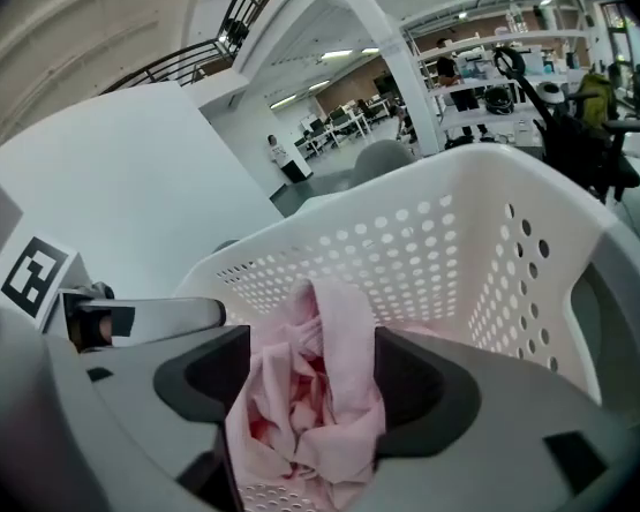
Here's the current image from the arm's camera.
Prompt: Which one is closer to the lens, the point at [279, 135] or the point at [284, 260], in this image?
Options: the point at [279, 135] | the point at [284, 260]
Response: the point at [284, 260]

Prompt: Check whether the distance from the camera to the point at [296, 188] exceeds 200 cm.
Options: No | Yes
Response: Yes

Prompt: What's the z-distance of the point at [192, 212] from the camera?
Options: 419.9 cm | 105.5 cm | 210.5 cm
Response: 105.5 cm

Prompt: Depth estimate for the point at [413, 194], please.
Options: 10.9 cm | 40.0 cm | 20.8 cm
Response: 10.9 cm

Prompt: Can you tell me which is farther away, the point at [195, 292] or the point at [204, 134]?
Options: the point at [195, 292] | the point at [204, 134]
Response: the point at [204, 134]

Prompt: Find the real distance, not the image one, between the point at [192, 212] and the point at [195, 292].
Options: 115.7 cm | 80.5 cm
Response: 115.7 cm

